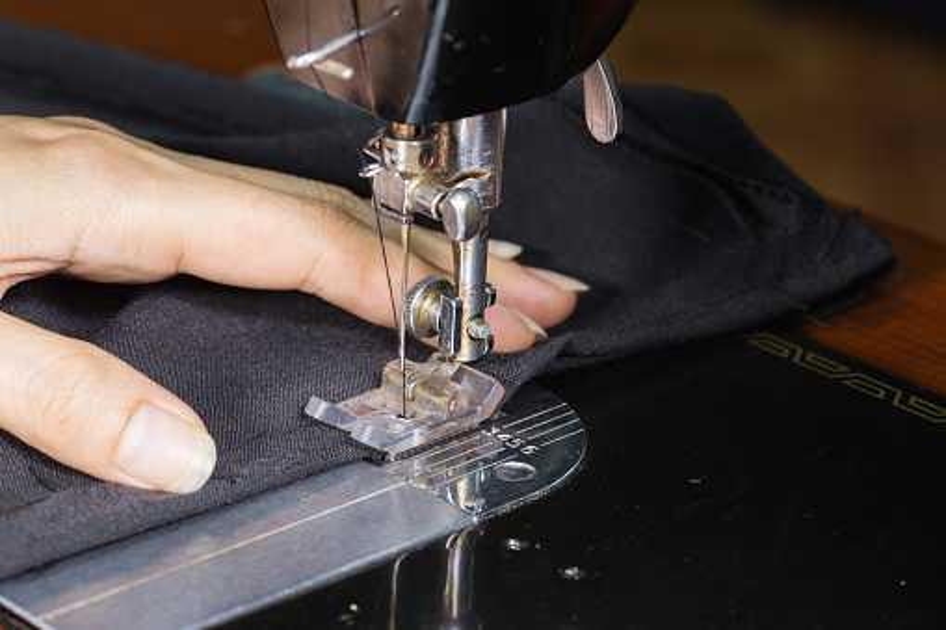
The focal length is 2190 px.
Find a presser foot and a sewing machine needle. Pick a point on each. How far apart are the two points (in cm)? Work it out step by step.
Presser foot: at (417, 409), depth ~ 36.3 cm
Sewing machine needle: at (404, 315), depth ~ 35.4 cm
Gap in the image plane ~ 1.6 cm
Depth gap = 36.3 - 35.4 = 0.9 cm
Straight-line distance = sqrt(gap in the image plane**2 + depth gap**2) = sqrt(1.6**2 + 0.9**2) = 1.8 cm
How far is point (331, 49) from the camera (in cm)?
32.7
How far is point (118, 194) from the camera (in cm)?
37.2
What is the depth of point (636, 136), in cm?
45.7
